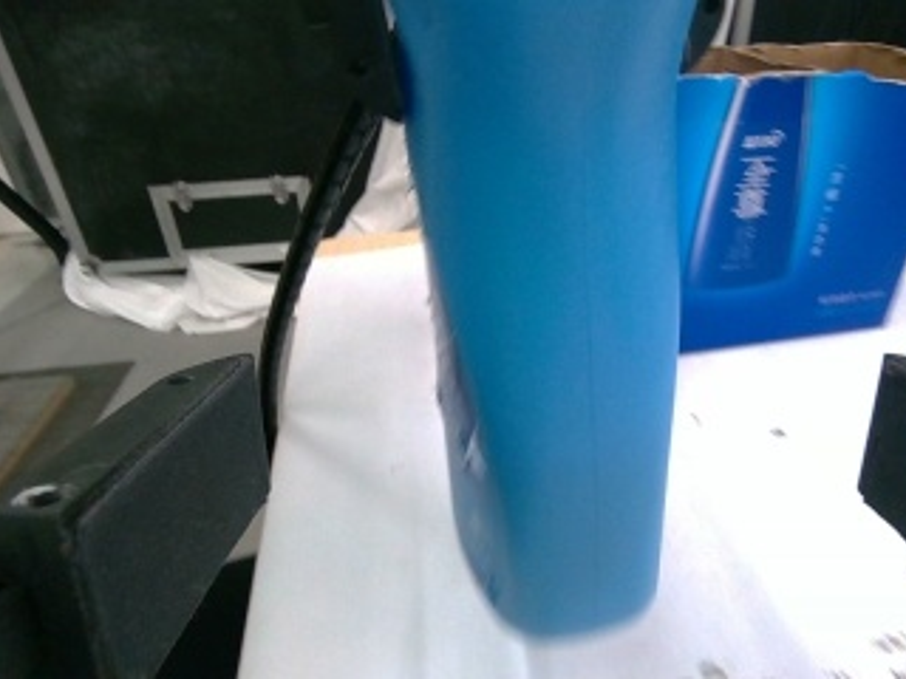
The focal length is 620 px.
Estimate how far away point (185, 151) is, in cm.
212.5
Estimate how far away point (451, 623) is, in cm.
23.2
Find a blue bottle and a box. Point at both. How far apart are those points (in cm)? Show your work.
Blue bottle: pixel (539, 77), depth ≈ 10.2 cm
Box: pixel (816, 123), depth ≈ 32.1 cm
Offset in the image plane ≈ 17.2 cm
Depth offset = 32.1 - 10.2 = 21.9 cm
Total distance = √(offset in the image plane² + depth offset²) = √(17.2² + 21.9²) = 27.8 cm
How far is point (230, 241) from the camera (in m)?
2.296
